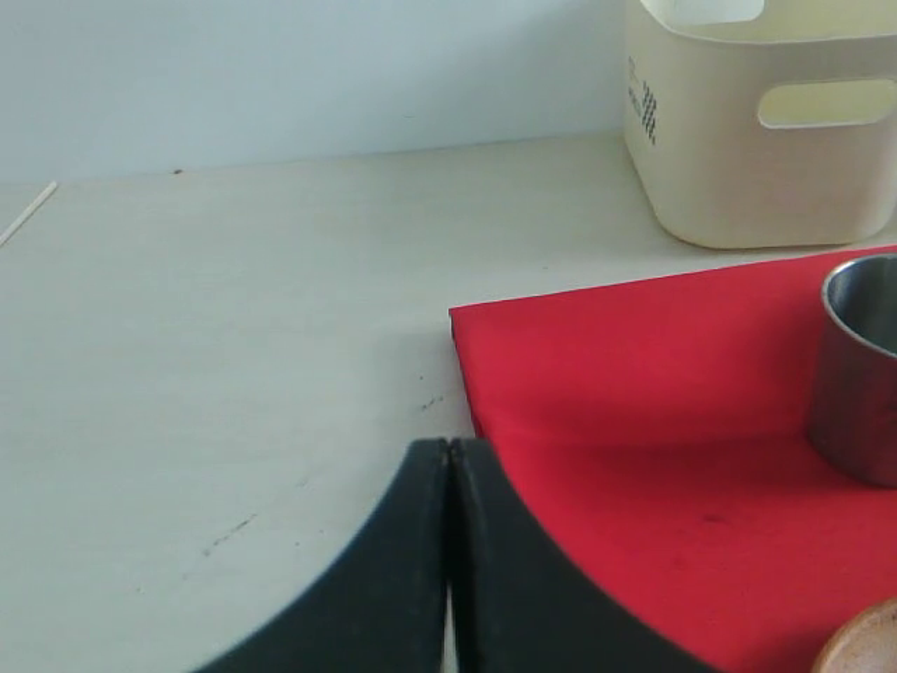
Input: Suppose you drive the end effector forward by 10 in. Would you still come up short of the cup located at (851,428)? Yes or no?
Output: no
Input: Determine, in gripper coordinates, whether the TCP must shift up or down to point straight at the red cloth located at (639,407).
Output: down
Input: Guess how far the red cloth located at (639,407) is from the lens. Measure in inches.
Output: 13.7 in
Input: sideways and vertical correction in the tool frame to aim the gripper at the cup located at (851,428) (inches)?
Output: right by 6.8 in and down by 3.2 in
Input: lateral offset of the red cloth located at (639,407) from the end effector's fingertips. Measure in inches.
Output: right by 3.8 in
